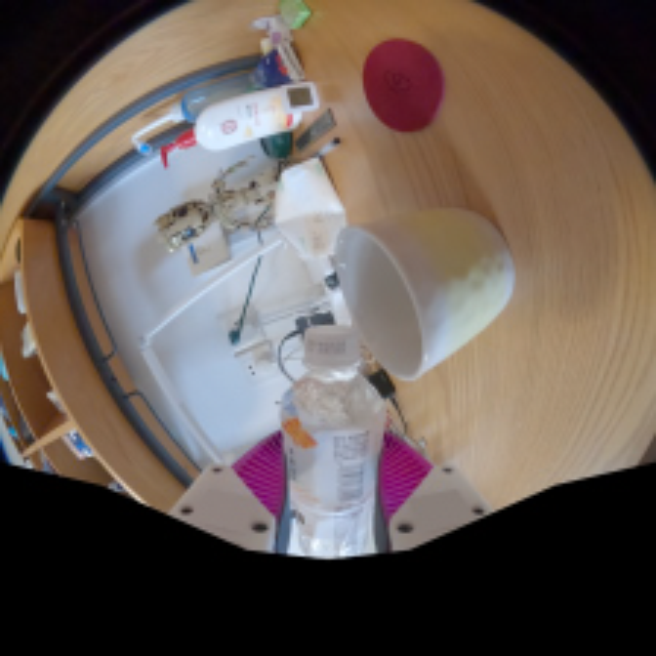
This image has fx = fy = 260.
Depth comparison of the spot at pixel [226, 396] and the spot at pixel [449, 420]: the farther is the spot at pixel [226, 396].
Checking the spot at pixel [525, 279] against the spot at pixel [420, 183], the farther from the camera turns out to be the spot at pixel [420, 183].
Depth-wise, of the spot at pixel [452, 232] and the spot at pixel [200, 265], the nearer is the spot at pixel [452, 232].
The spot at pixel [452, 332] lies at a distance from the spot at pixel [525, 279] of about 7.0 centimetres.
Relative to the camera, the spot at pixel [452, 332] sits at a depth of 10.9 centimetres.
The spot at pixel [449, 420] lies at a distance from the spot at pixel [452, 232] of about 25.0 centimetres.
